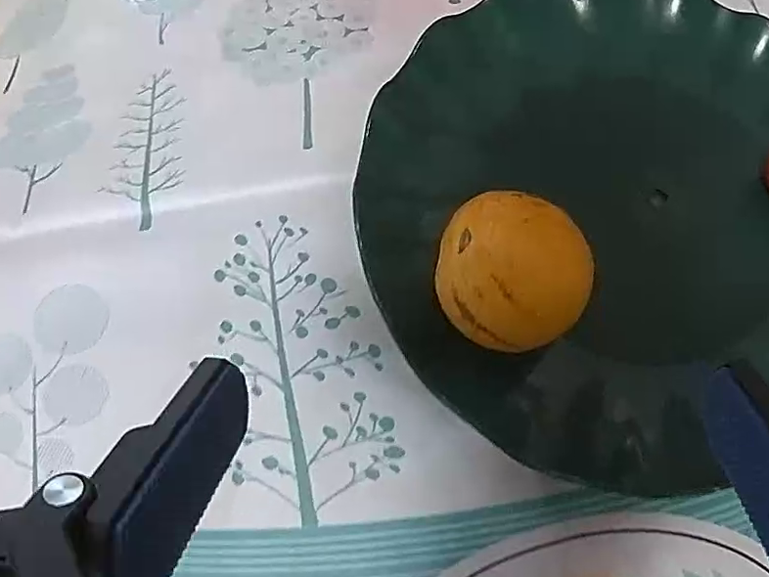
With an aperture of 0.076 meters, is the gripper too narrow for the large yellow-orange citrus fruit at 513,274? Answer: no
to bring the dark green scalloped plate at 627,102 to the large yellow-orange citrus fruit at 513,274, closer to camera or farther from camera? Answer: closer
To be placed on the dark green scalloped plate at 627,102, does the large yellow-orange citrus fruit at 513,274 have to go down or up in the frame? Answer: up
